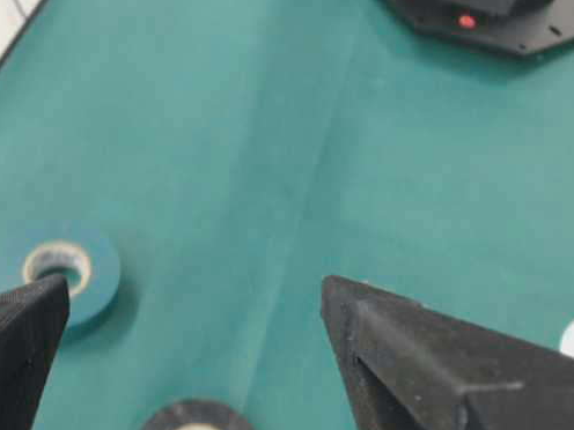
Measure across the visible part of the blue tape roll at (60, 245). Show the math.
True size ≈ 6.6 cm
Edge pixels: (14, 242), (114, 294)
Size in pixels = √((114 − 14)² + (294 − 242)²) = 113 px
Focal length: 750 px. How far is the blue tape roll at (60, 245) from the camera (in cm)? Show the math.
Depth = focal length × true size ÷ size in pixels = 750 × 6.6 ÷ 113 = 43.8 cm
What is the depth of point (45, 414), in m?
0.384
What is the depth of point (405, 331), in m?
0.112
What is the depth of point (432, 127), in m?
0.534
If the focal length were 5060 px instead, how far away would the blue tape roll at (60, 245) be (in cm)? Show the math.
Depth = focal length × true size ÷ size in pixels = 5060 × 6.6 ÷ 113 = 295.5 cm
